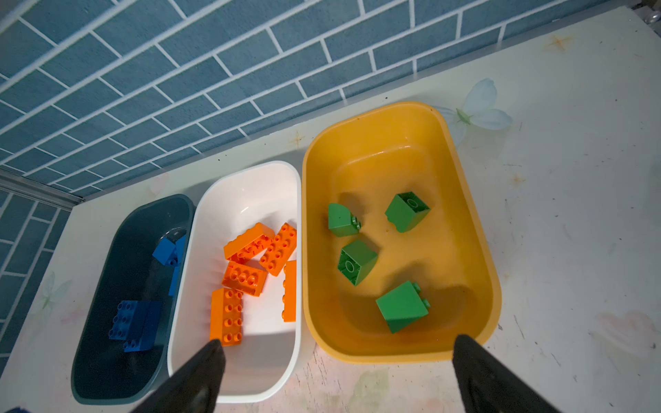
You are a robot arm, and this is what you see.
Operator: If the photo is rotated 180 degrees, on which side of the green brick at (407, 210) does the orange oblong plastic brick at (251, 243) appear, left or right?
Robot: right
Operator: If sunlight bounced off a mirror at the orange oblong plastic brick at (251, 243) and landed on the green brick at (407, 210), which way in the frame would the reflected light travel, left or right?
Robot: right
